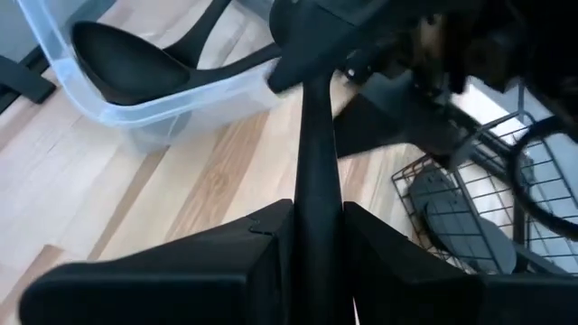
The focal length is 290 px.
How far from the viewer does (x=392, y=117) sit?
0.494 feet

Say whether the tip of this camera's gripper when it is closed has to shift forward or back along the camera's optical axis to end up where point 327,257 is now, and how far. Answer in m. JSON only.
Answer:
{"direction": "back", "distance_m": 0.022}

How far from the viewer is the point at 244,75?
219 millimetres

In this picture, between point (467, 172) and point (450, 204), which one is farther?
point (467, 172)

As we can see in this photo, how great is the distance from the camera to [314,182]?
10.1 centimetres

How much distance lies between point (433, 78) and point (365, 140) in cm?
5.1

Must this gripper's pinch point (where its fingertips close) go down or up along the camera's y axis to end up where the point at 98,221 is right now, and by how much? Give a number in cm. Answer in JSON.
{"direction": "down", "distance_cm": 3.7}

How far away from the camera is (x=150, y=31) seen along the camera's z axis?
0.36 meters

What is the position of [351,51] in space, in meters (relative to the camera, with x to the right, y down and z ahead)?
(0.023, -0.041, 0.106)

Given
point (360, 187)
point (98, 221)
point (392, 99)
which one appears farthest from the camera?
point (360, 187)

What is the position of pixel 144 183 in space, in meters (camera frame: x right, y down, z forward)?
(-0.151, 0.021, 0.308)

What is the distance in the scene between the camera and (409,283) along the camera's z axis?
0.180 feet

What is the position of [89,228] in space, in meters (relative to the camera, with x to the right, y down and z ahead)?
(-0.189, 0.062, 0.277)

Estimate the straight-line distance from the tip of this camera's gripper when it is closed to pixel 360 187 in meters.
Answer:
0.33

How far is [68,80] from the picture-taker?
17.1 cm

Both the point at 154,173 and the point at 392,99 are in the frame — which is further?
the point at 154,173

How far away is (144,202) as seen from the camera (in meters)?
0.30

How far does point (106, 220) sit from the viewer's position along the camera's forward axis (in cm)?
28.4

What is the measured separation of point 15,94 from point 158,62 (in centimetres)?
13.9

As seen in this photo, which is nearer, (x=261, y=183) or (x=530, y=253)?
(x=261, y=183)

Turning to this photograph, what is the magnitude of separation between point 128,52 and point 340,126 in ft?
0.78

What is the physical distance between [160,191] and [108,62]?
0.438ft

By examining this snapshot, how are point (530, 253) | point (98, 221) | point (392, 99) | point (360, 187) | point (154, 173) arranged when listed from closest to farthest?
1. point (392, 99)
2. point (98, 221)
3. point (154, 173)
4. point (360, 187)
5. point (530, 253)

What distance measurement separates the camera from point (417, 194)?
0.45m

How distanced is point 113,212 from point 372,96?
26.8cm

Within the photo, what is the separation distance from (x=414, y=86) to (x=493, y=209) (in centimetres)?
48.6

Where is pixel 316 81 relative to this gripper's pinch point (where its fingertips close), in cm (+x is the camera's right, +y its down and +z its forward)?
(0.2, -5.6, 2.3)
